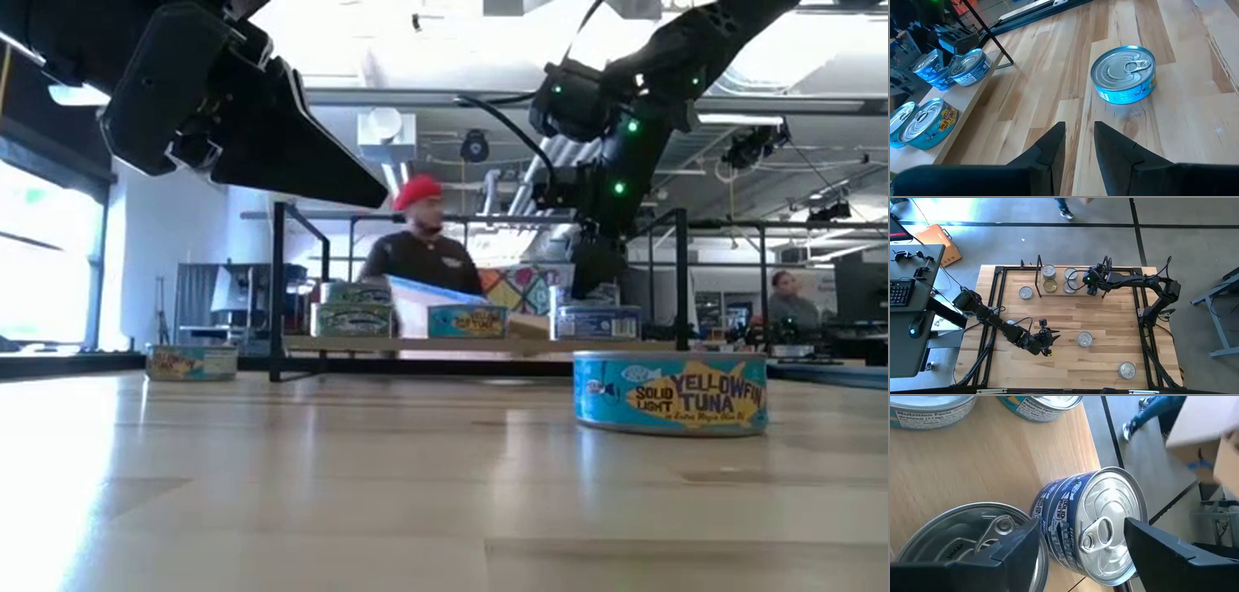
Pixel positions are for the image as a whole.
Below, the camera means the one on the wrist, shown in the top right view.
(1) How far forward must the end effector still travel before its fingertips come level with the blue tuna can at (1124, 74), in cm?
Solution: 13.0 centimetres.
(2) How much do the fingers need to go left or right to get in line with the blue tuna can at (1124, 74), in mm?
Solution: Right: 65 millimetres.
